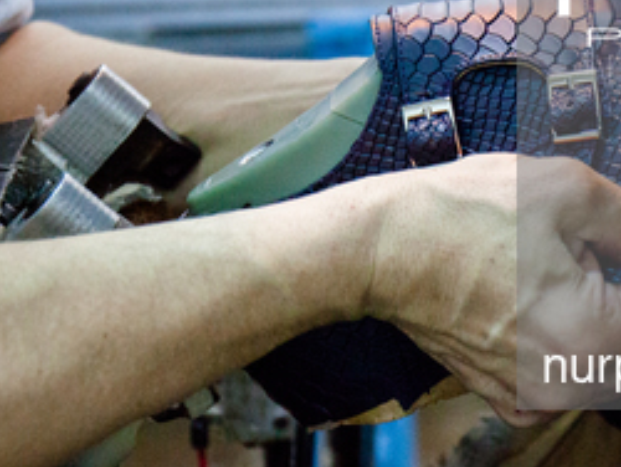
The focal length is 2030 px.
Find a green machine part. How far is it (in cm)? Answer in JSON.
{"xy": [294, 150], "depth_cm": 73.7}
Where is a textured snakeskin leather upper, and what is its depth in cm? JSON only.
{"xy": [517, 110], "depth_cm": 71.9}
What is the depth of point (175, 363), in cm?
66.2
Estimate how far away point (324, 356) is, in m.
0.73
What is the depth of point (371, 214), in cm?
66.8
